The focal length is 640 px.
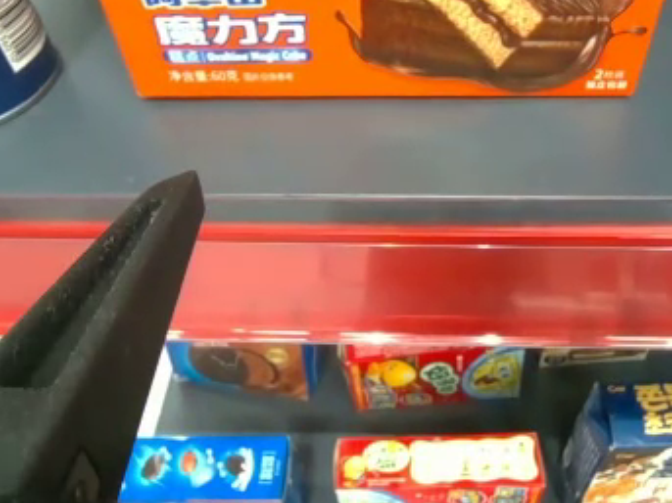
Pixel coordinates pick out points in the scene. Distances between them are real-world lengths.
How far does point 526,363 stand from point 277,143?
1.434 feet

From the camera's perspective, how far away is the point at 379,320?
7.94 inches

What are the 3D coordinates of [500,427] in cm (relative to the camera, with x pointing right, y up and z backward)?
(14.9, -15.9, -56.9)

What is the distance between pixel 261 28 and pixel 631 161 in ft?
0.42

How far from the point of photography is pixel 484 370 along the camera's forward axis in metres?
0.56

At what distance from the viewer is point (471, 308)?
0.20m

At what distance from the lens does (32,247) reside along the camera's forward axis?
0.21 meters

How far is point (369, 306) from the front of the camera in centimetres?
19.9

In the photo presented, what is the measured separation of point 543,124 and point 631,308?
67 mm

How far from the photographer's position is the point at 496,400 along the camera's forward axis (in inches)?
23.03

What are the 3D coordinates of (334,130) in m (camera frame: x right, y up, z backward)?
(0.000, 0.041, -0.217)

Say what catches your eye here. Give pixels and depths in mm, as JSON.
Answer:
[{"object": "red shelf lip", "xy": [422, 278], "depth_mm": 191}]

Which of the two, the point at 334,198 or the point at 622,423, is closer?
the point at 334,198

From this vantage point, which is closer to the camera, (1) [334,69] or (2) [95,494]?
(2) [95,494]

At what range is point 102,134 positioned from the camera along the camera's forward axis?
225 millimetres

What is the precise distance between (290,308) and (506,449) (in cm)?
33.9

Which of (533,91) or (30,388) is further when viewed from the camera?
(533,91)

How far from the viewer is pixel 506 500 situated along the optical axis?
0.48 meters
